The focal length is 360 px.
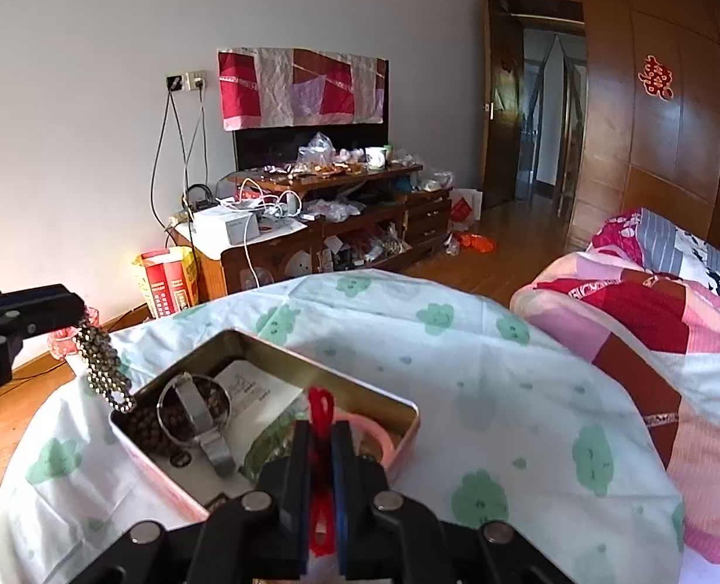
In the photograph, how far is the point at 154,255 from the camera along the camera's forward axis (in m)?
1.297

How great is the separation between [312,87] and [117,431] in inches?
63.02

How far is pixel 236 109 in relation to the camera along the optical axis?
1.209 m

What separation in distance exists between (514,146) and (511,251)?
1.679 metres

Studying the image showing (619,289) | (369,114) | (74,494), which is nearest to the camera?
(74,494)

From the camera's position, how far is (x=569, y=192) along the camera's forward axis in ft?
12.009

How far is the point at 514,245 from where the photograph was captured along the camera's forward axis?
247.7 cm

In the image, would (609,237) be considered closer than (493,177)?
Yes

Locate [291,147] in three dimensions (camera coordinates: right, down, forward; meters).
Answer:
(-0.288, -0.663, 1.511)

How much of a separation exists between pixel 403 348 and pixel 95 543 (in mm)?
339

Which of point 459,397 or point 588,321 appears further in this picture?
point 588,321

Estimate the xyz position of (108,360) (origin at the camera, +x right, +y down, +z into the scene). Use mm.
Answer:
(-146, 36, 169)

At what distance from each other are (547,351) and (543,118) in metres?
4.920

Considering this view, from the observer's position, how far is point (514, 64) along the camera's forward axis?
2787 millimetres

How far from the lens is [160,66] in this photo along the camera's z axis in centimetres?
107.6

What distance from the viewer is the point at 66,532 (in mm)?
147

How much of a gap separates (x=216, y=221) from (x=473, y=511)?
1.102 m

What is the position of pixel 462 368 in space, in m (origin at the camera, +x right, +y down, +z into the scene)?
(0.105, 0.075, 0.348)

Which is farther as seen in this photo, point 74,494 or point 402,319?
point 402,319

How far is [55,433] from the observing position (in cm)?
21.8

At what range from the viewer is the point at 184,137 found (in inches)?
49.96

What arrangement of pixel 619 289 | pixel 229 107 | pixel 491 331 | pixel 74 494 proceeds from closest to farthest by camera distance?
pixel 74 494 < pixel 491 331 < pixel 619 289 < pixel 229 107

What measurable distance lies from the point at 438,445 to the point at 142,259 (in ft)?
4.629
